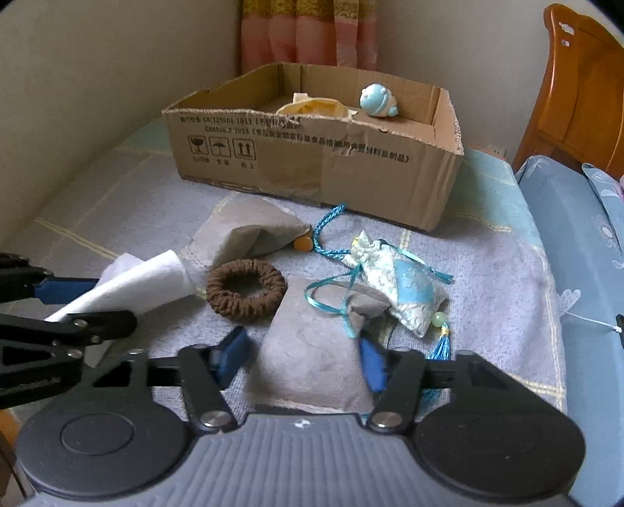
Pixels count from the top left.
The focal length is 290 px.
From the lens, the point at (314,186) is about 23cm away.
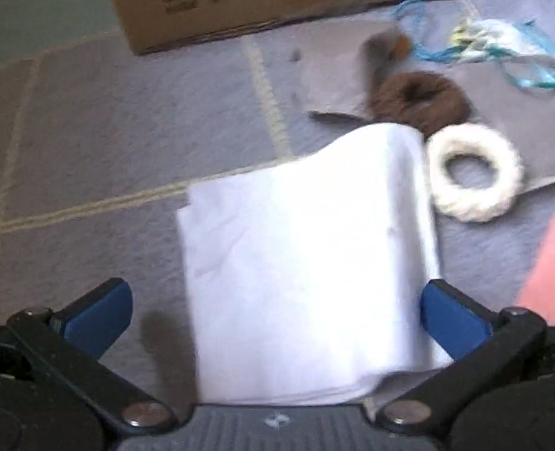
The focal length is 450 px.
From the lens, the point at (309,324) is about 15cm away.
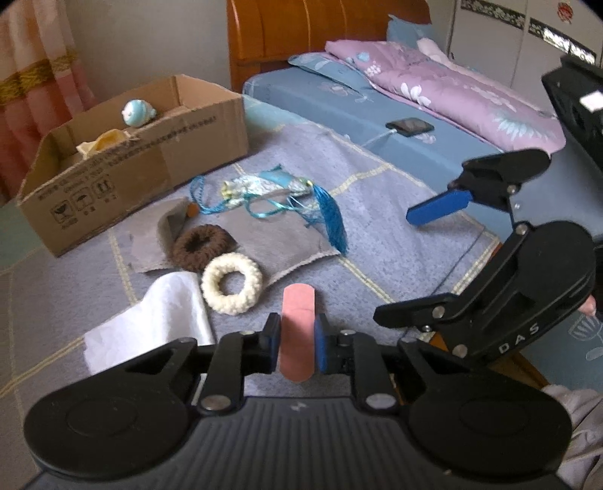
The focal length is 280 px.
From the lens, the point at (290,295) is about 18cm away.
